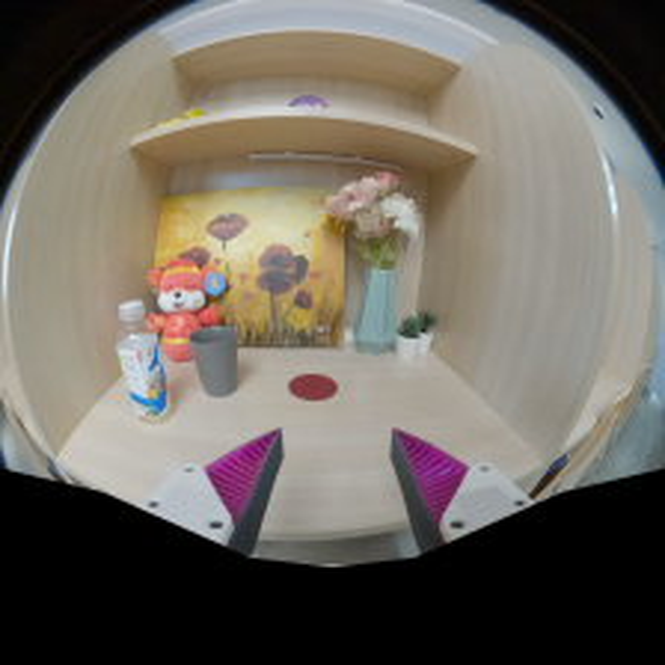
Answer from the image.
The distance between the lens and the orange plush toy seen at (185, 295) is 0.474 m.
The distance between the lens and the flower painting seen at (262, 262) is 0.586 m.
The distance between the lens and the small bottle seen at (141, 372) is 0.279 m.
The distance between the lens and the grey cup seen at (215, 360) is 0.377 m.
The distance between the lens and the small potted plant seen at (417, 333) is 0.588 m.
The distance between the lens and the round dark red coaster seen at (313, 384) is 0.477 m.
